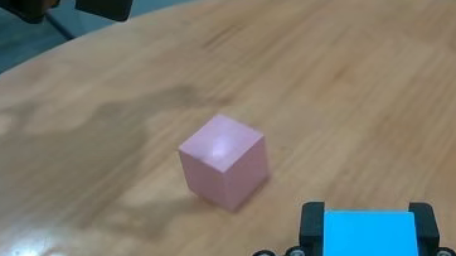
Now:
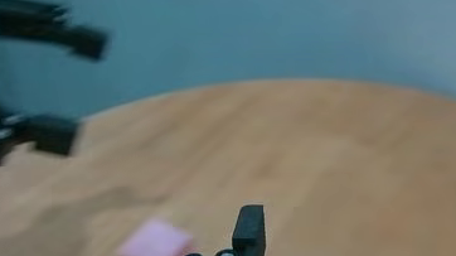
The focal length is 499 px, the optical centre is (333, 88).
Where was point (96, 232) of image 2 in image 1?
[155, 131]
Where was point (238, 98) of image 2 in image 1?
[308, 0]
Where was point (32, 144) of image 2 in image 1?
[78, 1]
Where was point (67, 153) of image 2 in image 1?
[119, 15]
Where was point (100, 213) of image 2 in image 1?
[159, 112]
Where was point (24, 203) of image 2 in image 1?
[79, 98]
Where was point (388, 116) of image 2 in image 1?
out of view
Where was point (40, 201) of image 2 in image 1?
[96, 96]
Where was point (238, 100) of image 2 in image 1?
[308, 1]
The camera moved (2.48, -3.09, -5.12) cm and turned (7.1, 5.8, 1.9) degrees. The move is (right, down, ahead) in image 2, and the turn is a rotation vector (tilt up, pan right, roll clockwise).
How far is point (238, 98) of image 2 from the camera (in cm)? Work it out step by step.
Same point in image 1: (308, 0)
Lens distortion: small
Corrected for the turn = (308, 0) rotated by (-7.1, -5.8, -1.9) degrees = (256, 64)
Parallax in y = 64 - 98 = -34 px
Pixels from centre = 64 - 88 = -24 px
Depth = (focal length · move down - pixels from centre · move ahead) / parallax = (499 · (-3.09) - (-24) · (-5.12)) / (-34) = (-1541.91 - 122.88) / (-34) = -1664.79 / (-34) = 49.0 cm
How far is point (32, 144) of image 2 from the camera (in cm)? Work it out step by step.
Same point in image 1: (78, 1)
Lens distortion: small
Corrected for the turn = (78, 1) rotated by (-7.1, -5.8, -1.9) degrees = (13, 70)
Parallax in y = 70 - 144 = -74 px
Pixels from centre = 70 - 88 = -18 px
Depth = (focal length · move down - pixels from centre · move ahead) / parallax = (499 · (-3.09) - (-18) · (-5.12)) / (-74) = (-1541.91 - 92.16) / (-74) = -1634.07 / (-74) = 22.1 cm
